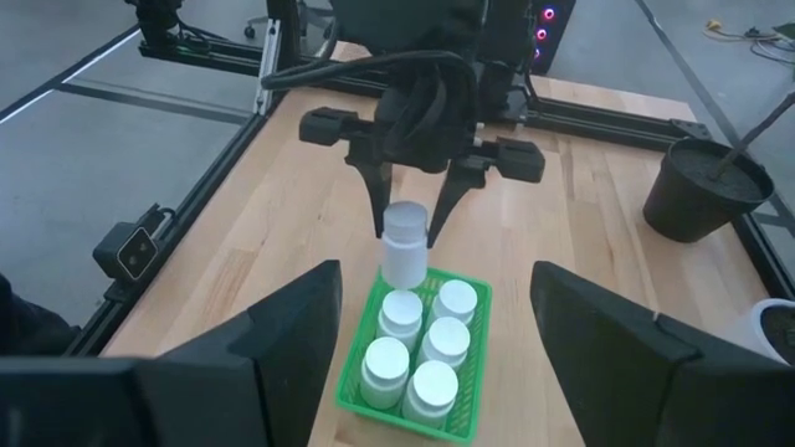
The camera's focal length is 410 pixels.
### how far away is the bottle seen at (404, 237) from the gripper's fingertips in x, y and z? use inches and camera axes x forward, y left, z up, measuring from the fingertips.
(8.7, 0.2, 0.2)

